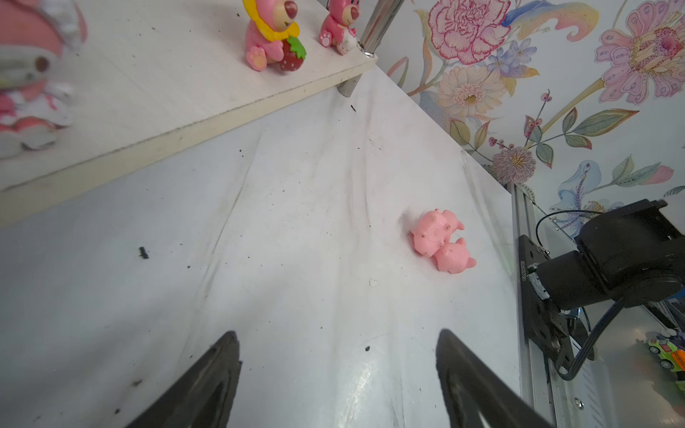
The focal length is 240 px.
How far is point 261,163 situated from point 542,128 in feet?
1.971

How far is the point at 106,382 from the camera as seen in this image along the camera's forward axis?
11.0 cm

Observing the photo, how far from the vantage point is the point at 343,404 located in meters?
0.153

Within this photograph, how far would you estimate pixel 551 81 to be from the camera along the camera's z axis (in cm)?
47.9

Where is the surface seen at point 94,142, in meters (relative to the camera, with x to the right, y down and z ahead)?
(-0.102, -0.025, 0.100)

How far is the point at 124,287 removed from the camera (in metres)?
0.131

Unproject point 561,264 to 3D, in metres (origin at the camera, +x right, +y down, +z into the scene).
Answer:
(0.294, 0.071, 0.318)

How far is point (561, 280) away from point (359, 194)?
289 millimetres

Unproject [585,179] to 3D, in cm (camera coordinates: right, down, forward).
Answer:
(53.4, -5.6, 51.9)

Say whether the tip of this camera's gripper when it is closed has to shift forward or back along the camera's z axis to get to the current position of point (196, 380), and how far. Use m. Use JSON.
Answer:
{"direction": "back", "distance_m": 0.025}

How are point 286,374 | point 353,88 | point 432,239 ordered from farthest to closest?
1. point 353,88
2. point 432,239
3. point 286,374

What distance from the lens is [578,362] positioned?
0.257 m

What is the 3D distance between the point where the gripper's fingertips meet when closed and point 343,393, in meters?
0.089

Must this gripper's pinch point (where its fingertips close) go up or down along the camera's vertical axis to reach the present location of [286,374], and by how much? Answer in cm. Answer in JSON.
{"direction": "down", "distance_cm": 4.4}

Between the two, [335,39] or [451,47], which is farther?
[451,47]

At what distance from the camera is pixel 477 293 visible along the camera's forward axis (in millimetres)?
284

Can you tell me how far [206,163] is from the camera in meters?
0.198

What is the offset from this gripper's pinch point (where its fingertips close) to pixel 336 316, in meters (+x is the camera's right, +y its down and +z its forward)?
(-0.001, 0.026, 0.088)

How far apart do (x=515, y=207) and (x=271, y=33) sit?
21.83 inches

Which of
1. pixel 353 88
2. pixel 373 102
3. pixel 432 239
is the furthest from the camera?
pixel 373 102

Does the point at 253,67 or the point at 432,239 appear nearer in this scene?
the point at 253,67

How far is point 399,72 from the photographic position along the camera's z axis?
608 millimetres

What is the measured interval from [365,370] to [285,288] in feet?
0.258

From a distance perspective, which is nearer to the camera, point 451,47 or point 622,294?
point 622,294

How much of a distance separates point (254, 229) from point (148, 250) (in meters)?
0.065

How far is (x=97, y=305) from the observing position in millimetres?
122

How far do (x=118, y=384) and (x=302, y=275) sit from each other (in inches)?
4.29
